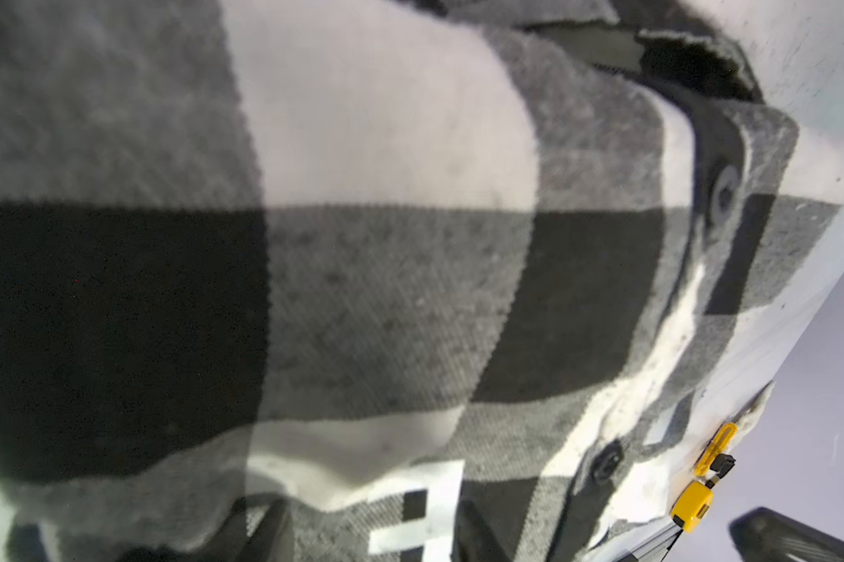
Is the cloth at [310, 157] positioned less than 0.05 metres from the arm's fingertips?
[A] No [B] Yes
A
